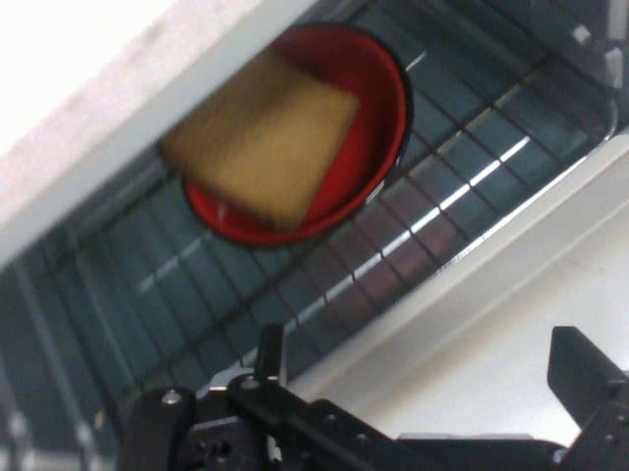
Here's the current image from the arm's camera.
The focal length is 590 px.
### I'd like the distance from the camera to the toast at (260, 142). Use a full sentence.
Along the camera's viewing axis, the toast at (260, 142) is 17 inches out.

### what is distance of the surface at (208, 318) to the camera
Use a full sentence.
The scene depth at the surface at (208, 318) is 17 inches.

### Judge whether the surface at (382, 272) lies more than 30 inches away from the camera. Return a boolean.
False

